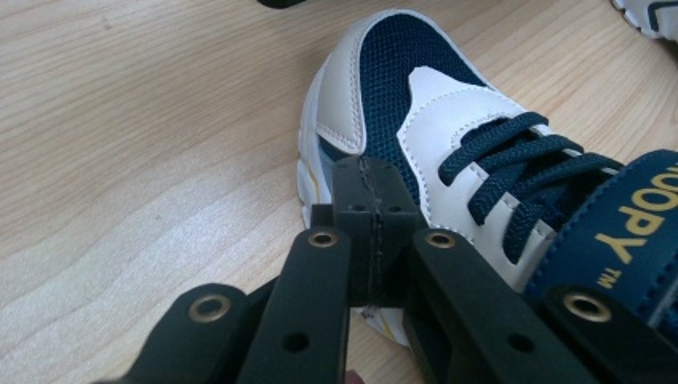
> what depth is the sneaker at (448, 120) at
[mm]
118
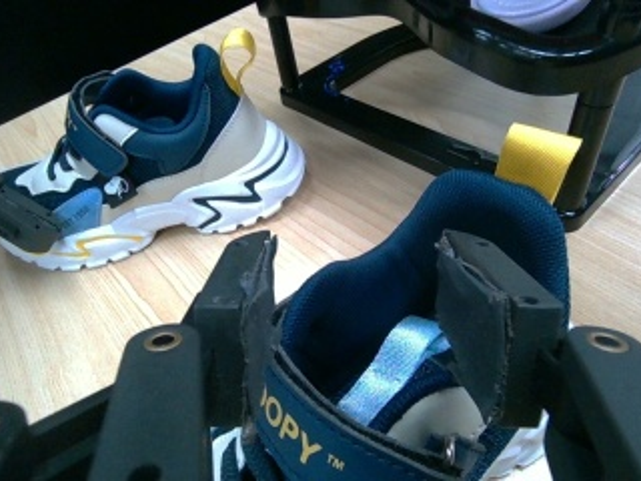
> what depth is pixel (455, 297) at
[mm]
89
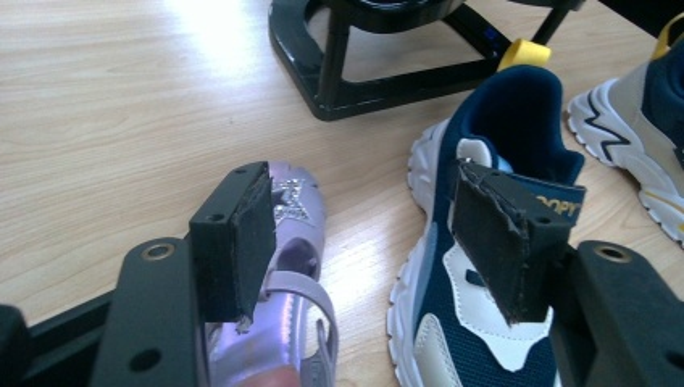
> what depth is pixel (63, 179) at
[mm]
229
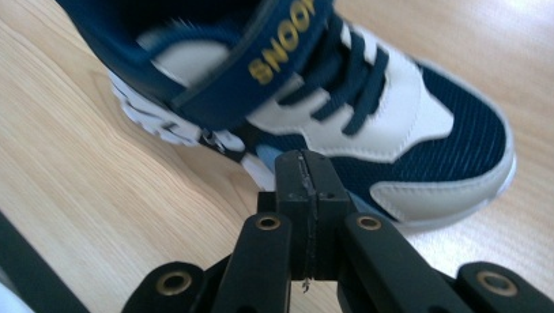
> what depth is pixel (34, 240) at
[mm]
172
